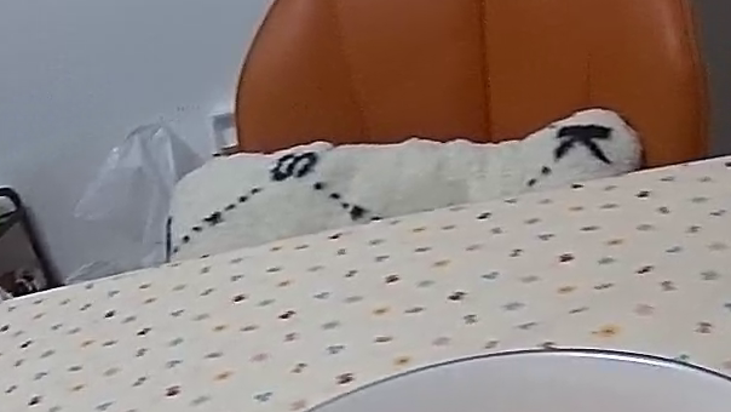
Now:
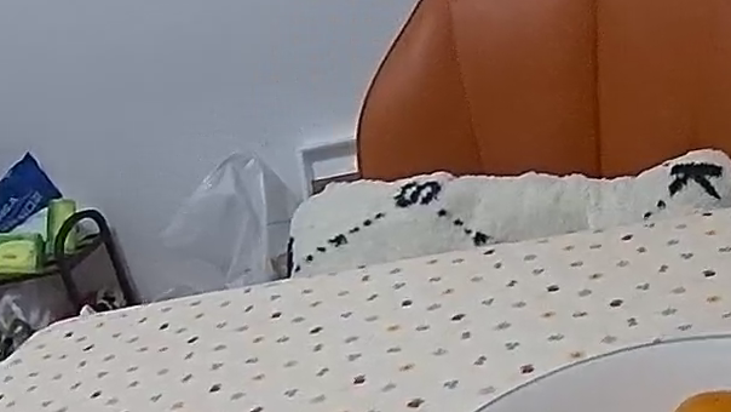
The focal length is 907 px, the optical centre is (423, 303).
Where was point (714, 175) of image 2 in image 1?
[602, 137]
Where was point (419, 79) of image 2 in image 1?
[297, 44]
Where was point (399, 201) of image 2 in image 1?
[276, 175]
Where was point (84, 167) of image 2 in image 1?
out of view
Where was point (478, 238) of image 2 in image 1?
[356, 212]
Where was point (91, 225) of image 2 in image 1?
[5, 204]
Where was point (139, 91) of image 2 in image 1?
[48, 64]
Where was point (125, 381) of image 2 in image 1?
out of view
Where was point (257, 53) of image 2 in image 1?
[164, 20]
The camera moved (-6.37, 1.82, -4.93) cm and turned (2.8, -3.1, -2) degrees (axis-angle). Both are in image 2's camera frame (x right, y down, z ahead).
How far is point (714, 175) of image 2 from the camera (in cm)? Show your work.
In image 1: (602, 137)
Lens distortion: too large to triangulate
Estimated depth ~ 71.0 cm
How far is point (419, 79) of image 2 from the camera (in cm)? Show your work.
In image 1: (297, 44)
Lens distortion: too large to triangulate
Estimated depth ~ 91.5 cm
